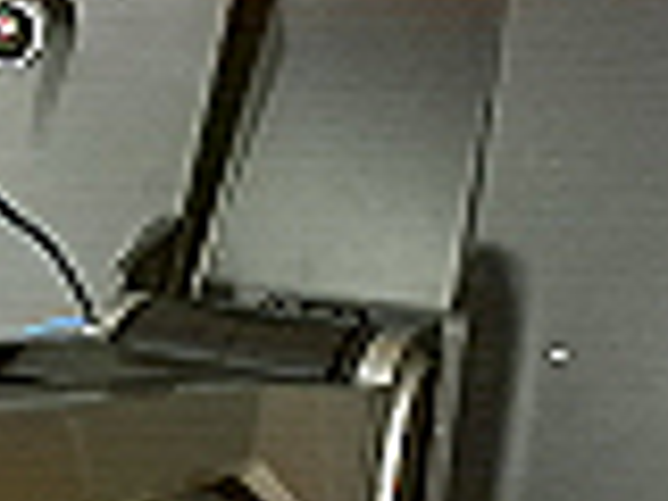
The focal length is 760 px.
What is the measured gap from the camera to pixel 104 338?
0.37 m

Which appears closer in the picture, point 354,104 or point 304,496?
point 304,496

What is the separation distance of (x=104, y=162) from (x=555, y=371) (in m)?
0.33

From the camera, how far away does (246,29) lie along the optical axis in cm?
53.7

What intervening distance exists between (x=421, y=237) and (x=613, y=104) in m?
0.13

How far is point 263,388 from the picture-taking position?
0.880ft

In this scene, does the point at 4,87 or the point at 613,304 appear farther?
the point at 4,87

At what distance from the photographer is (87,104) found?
0.55 meters

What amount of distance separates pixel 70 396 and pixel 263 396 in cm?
8.6

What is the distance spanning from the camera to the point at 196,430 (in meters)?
0.22

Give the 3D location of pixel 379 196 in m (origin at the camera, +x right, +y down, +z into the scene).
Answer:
(0.030, -0.035, 0.481)

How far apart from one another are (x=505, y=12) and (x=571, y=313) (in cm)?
18.6

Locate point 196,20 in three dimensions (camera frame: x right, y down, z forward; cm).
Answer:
(-9.4, -15.9, 52.9)

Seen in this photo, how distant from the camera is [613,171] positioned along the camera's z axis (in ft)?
1.34

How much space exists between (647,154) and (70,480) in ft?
1.13

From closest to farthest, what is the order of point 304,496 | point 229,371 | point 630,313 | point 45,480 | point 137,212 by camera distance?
point 45,480 → point 304,496 → point 229,371 → point 630,313 → point 137,212

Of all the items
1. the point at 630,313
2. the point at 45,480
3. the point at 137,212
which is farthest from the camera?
the point at 137,212

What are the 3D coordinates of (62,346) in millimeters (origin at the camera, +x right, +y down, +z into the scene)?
(-102, 36, 289)

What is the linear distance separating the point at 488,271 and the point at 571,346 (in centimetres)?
6.0

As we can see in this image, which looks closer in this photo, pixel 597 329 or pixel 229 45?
pixel 597 329

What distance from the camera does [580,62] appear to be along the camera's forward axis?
42.9 centimetres

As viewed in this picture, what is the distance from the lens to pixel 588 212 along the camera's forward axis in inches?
16.04

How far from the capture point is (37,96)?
1.842ft
